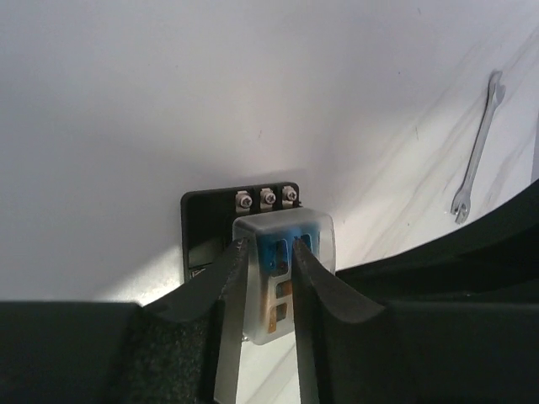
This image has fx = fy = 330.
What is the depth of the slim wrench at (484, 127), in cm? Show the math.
Physical size ≈ 17.4 cm
Opposite edges: (456, 222), (501, 71)
Apparent size = √((501 − 456)² + (222 − 71)²) = 158 px
Depth = focal length × physical size ÷ apparent size = 330 × 17.4 ÷ 158 = 36.3 cm
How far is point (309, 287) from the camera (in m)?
0.091
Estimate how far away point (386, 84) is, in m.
0.231
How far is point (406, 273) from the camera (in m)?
0.142
